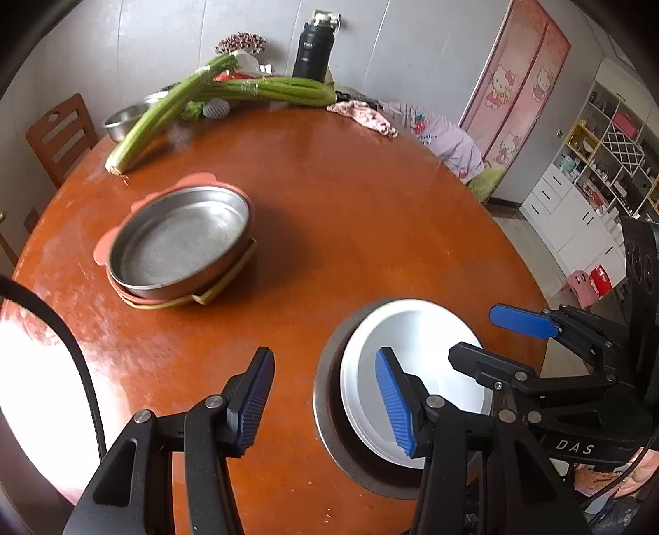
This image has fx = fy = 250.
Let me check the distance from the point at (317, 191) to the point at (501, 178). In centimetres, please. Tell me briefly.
Best guess: 239.8 cm.

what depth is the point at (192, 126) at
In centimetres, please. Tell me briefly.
Roughly 40.0 cm.

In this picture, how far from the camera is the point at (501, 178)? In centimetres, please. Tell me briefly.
The camera is 180.2 cm from the point at (501, 178).

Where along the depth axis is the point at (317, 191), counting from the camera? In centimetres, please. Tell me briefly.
I'd estimate 32.1 cm.

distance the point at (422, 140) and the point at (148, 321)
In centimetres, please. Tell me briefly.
My estimate is 140.2 cm.

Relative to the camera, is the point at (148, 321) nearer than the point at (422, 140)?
yep

